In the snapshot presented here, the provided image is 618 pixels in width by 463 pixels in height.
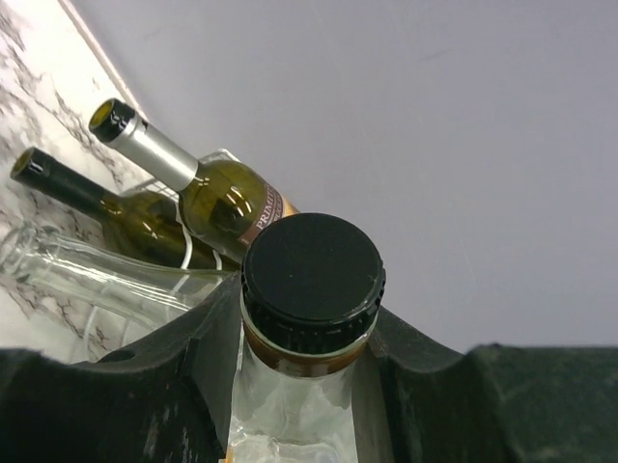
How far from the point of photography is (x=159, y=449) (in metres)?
0.061

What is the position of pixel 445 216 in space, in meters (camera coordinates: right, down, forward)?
(0.155, -0.021, 0.438)

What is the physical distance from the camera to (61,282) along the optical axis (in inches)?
7.90

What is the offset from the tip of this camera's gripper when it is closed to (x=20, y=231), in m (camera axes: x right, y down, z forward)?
(-0.146, -0.021, 0.046)

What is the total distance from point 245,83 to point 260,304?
0.374m

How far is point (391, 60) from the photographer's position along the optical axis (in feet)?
1.165

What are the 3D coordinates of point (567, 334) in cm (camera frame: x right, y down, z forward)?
(33.3, 13.1, 48.8)

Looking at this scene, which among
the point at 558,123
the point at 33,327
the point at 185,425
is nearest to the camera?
the point at 185,425

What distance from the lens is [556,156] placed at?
366 mm

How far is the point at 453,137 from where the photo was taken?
1.254ft

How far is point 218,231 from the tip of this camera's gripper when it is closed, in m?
0.166

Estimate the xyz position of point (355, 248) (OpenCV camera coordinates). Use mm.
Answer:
(10, 3, 89)

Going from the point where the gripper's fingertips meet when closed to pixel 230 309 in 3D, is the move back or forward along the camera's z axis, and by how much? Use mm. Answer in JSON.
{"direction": "back", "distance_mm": 41}

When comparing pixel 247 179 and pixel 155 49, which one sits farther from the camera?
pixel 155 49

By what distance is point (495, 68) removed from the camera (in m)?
0.336

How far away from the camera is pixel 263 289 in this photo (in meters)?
0.081

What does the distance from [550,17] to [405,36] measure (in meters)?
0.116

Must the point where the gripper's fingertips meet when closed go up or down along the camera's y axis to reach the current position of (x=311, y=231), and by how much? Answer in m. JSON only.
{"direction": "up", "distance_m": 0.020}

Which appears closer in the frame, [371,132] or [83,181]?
[83,181]

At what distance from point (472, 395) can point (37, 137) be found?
41.1 cm

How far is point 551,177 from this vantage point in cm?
38.0

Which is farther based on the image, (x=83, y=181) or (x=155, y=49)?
(x=155, y=49)

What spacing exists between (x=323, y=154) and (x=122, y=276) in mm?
269

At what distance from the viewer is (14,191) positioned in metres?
0.310

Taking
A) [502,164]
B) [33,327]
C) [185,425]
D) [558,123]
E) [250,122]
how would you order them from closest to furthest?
1. [185,425]
2. [33,327]
3. [558,123]
4. [502,164]
5. [250,122]

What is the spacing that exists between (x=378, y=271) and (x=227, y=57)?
375mm
